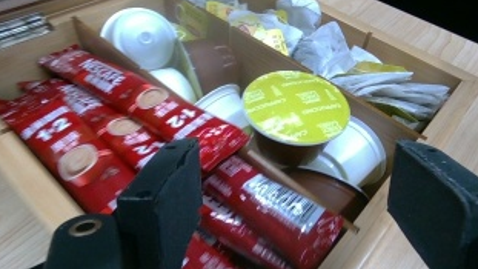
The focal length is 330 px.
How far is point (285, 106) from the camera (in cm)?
16.1
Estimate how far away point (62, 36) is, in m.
0.208
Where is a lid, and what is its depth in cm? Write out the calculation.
Position in the image: (297, 111)
Endpoints: (245, 108), (348, 108)
Span in pixels = 348 - 245 = 103 px
Physical span ≈ 5.1 cm
Depth = focal length * physical span / span in pixels = 330 * 5.1 / 103 = 16.3 cm
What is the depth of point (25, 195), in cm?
12.7
